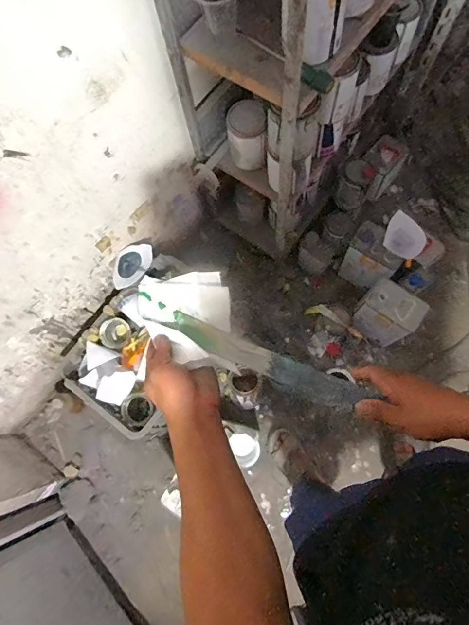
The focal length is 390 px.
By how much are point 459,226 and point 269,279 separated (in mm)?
763

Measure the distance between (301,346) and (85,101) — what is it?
98.8 centimetres

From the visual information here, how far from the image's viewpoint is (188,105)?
0.901 m

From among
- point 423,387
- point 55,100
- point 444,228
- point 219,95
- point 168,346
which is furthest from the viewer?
point 444,228

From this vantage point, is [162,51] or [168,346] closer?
[168,346]

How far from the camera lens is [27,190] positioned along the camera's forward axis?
75.6cm

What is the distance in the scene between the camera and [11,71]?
0.592 metres

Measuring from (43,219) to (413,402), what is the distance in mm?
1245

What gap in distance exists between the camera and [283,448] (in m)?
1.276

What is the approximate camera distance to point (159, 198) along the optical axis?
3.823 ft

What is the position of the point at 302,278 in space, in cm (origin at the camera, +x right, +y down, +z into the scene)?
(25.8, -12.8, 146.2)

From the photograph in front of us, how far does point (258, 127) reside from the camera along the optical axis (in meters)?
1.025

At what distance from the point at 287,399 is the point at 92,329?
0.675 metres

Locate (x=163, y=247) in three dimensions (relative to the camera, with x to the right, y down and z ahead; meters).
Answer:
(-0.246, -0.226, 1.344)

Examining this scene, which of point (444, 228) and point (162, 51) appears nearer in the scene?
point (162, 51)

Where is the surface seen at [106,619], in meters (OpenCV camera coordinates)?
(-0.357, 0.858, 1.078)

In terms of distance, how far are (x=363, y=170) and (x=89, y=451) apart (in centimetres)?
136.5

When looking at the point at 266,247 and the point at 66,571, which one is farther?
the point at 266,247

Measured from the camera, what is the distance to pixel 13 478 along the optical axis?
3.714 feet

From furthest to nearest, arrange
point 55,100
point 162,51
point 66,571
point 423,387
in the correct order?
point 423,387
point 66,571
point 162,51
point 55,100

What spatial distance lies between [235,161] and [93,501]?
1.175m

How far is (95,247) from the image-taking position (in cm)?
105.1

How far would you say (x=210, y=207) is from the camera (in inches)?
53.78
